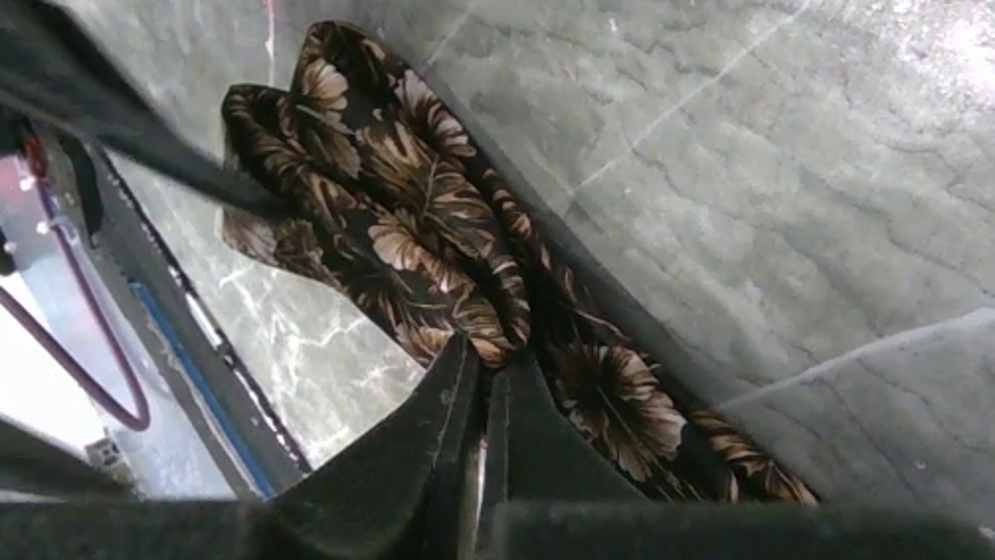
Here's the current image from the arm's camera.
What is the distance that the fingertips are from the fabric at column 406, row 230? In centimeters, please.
2.6
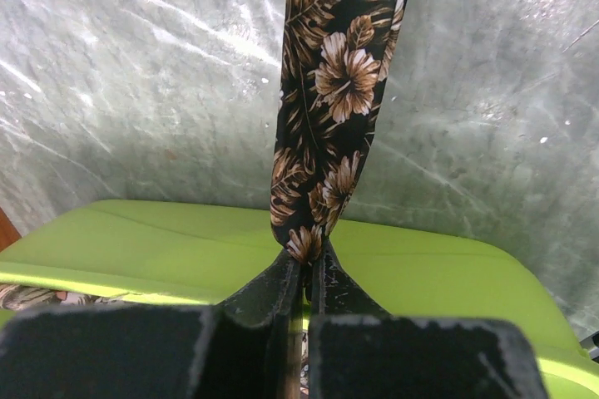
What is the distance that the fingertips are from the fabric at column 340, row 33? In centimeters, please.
8.1
